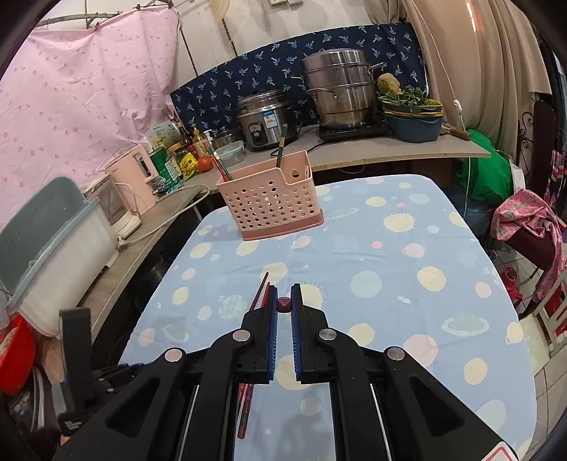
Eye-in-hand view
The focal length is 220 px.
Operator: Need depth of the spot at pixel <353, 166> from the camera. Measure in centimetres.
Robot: 66.3
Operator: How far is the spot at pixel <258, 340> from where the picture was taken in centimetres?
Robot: 7.7
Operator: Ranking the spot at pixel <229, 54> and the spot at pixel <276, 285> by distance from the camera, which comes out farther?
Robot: spot at pixel <229, 54>
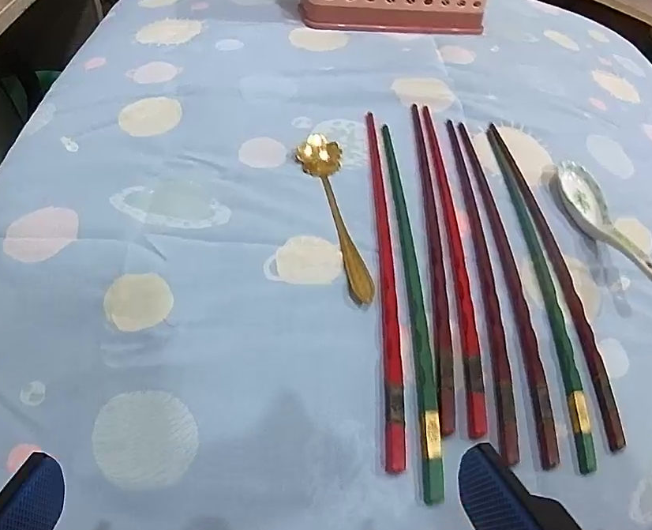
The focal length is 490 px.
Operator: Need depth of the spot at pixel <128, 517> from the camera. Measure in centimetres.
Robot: 16.6
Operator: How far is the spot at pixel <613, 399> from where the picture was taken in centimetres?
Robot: 21.7
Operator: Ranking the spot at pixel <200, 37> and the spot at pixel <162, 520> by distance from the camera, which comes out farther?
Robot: spot at pixel <200, 37>
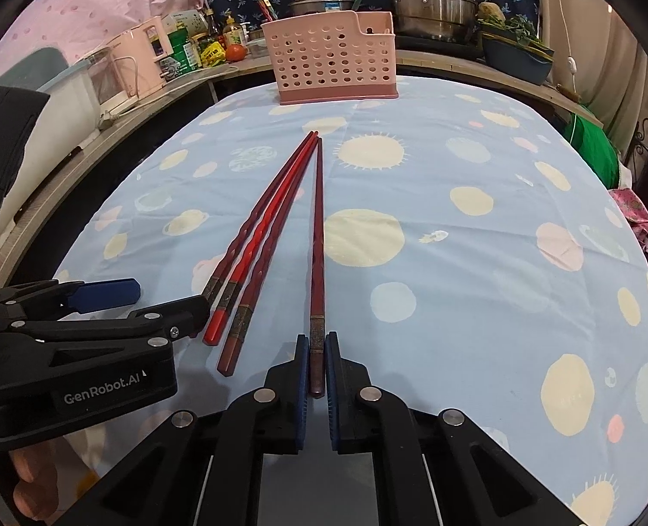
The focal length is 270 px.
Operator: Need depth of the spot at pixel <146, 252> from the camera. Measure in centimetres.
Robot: 19.3
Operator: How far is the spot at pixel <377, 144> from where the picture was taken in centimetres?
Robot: 23.9
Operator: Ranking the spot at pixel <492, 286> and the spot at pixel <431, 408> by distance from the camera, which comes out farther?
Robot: spot at pixel <492, 286>
